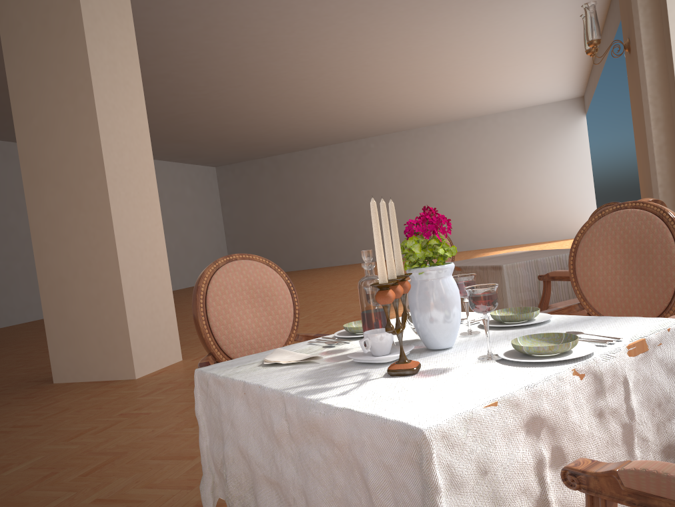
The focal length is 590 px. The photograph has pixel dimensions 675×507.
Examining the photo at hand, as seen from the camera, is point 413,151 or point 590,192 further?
point 413,151

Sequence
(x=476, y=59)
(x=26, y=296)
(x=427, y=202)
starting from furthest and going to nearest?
(x=427, y=202) > (x=26, y=296) > (x=476, y=59)

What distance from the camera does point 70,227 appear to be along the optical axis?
501cm

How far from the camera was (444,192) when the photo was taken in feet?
60.6

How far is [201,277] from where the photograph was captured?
6.41ft

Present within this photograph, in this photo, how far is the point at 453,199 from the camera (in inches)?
724

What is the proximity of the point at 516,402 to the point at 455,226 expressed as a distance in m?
17.9

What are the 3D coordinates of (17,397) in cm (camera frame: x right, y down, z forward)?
(-260, 117, 481)

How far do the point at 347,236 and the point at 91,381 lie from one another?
14903mm

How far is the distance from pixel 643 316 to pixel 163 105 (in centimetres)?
1137

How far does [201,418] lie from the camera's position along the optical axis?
1.38 meters

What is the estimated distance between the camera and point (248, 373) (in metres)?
1.27

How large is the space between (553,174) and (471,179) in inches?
92.4

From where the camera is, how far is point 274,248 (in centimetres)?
2062

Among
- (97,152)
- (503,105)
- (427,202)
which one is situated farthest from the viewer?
(427,202)

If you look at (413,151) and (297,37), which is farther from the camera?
(413,151)

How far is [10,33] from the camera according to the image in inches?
200

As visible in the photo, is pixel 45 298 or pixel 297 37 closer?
pixel 45 298

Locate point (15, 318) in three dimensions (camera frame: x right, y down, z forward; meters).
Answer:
(-6.94, 1.39, 12.75)

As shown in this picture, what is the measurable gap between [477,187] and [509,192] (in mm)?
979

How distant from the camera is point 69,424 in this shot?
3712 mm

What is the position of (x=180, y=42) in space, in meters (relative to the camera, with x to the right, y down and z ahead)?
(-2.25, -3.01, 8.50)

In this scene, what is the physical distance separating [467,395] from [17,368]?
6.67 metres
